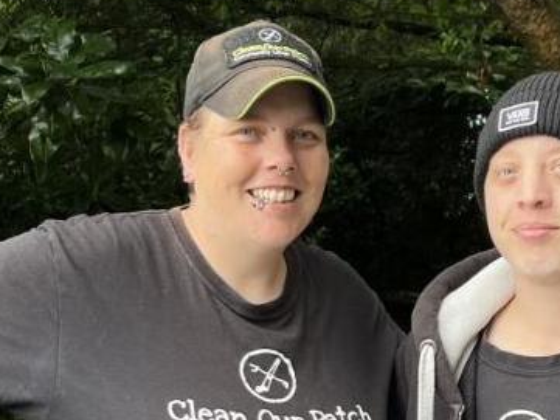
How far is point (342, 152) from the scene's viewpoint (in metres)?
8.07

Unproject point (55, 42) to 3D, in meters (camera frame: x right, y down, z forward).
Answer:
(-0.65, -0.49, 4.21)

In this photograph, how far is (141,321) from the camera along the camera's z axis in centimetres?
239

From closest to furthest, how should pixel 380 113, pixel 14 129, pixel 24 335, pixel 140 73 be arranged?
pixel 24 335 → pixel 14 129 → pixel 140 73 → pixel 380 113

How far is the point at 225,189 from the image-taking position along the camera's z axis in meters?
2.45

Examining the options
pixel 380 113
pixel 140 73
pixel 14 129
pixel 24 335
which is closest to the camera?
pixel 24 335

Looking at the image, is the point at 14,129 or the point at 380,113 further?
the point at 380,113

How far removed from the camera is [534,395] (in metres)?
2.41

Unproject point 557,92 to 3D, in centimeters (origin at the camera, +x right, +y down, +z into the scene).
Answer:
(46, -19, 237)

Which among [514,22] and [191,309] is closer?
[191,309]

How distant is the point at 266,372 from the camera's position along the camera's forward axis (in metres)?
2.42

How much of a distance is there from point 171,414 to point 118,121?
7.65 ft

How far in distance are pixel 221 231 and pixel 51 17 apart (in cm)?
217

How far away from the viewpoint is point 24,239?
2.47 meters

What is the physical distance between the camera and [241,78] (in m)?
2.45

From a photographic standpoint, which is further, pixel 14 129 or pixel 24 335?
pixel 14 129

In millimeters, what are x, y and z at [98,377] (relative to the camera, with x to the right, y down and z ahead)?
(-295, 272, 2341)

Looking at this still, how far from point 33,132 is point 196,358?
2.03 metres

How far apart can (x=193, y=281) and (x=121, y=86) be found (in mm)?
2039

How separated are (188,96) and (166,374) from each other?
1.70 feet

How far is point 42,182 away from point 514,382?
2.51 metres

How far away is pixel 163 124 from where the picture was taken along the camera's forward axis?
5.22 metres

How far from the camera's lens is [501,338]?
2517mm
